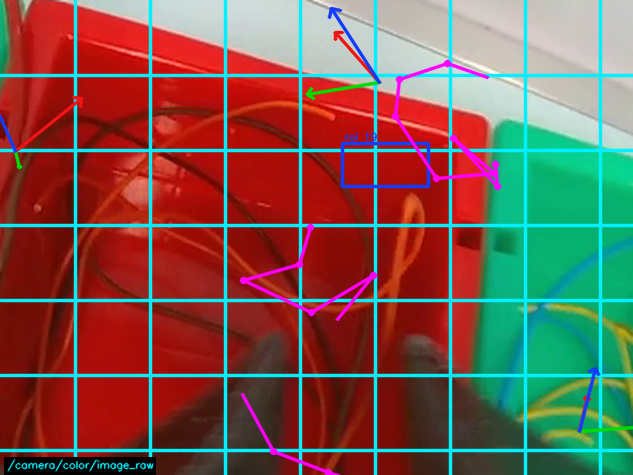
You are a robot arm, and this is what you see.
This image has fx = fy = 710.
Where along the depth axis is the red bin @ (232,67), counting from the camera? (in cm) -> around 17.6cm
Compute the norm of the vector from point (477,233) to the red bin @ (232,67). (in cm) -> around 7.4cm
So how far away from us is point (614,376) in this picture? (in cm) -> around 25.5cm
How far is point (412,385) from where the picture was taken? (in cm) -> around 11.7cm
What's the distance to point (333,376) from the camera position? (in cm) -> around 23.0cm
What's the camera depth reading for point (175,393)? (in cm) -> around 22.3cm
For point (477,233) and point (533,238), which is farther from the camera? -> point (533,238)
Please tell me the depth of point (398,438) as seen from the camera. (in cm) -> around 17.4cm
